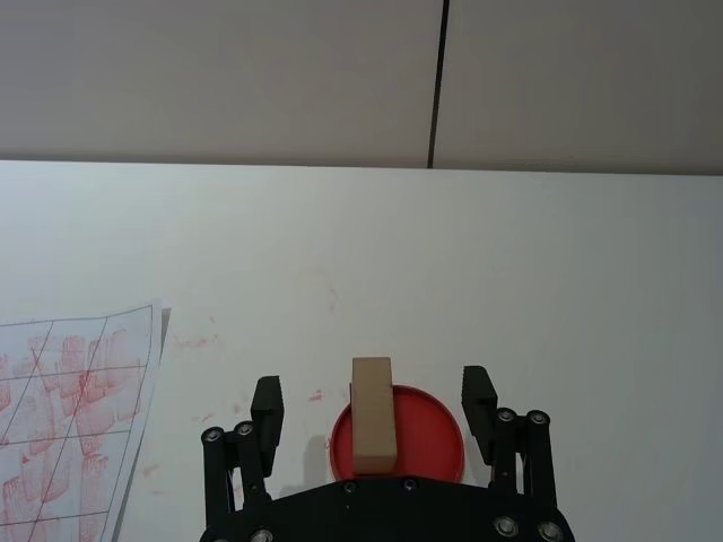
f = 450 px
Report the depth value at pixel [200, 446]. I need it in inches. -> 9.0
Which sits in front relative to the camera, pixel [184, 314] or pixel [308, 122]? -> pixel [184, 314]
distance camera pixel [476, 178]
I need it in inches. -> 13.5
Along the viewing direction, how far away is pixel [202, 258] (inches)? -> 12.1
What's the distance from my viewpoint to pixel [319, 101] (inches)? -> 13.2
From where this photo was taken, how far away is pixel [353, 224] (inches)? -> 12.7
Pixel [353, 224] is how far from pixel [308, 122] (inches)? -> 3.7
